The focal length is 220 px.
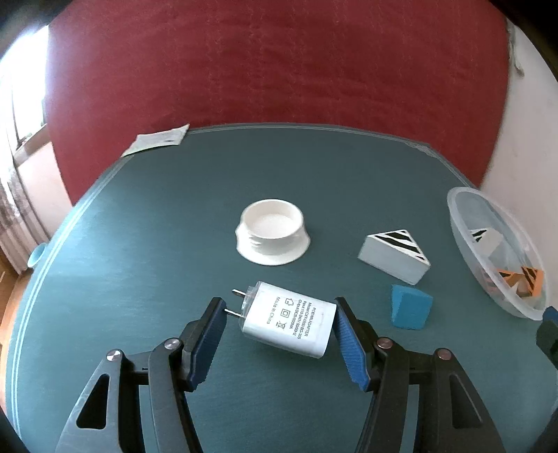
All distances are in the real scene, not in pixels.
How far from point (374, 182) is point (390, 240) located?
0.151 m

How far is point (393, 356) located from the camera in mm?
65

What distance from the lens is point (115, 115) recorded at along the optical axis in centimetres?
37.8

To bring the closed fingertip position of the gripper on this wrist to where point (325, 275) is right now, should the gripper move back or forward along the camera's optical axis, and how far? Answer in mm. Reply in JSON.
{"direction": "forward", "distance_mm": 35}

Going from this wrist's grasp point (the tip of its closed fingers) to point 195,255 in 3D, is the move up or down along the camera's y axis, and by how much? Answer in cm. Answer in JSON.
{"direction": "up", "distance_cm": 2.4}

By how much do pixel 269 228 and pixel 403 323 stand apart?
0.432 feet

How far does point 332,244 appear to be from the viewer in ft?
0.617

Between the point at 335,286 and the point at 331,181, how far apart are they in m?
0.156

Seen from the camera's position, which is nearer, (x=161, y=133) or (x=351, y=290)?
(x=351, y=290)

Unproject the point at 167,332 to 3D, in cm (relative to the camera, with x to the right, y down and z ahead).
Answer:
(-7.8, 6.3, 12.9)

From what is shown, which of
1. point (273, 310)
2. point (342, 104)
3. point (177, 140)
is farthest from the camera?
point (342, 104)

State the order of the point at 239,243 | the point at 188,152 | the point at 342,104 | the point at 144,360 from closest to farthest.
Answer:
1. the point at 144,360
2. the point at 239,243
3. the point at 188,152
4. the point at 342,104

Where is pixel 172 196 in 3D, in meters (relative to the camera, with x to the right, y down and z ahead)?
(-0.131, -0.059, 0.240)

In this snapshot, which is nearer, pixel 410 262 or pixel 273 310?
pixel 273 310

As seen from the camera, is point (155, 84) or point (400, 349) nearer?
point (400, 349)

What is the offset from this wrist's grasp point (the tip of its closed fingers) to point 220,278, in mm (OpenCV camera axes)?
(-44, -7, 32)

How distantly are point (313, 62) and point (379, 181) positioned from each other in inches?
14.07

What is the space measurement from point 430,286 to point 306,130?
14.66 inches

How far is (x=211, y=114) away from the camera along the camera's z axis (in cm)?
43.9

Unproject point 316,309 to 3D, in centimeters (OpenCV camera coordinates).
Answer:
(1.9, 3.3, 10.3)

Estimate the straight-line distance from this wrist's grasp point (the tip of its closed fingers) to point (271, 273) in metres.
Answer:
0.038

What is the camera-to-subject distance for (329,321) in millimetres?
99

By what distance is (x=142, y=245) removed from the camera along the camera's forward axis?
0.603 feet

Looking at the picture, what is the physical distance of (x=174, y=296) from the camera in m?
0.149

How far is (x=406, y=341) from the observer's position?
0.124 m

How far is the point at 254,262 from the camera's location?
17.3 centimetres

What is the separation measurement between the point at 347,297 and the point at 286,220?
3.17 inches
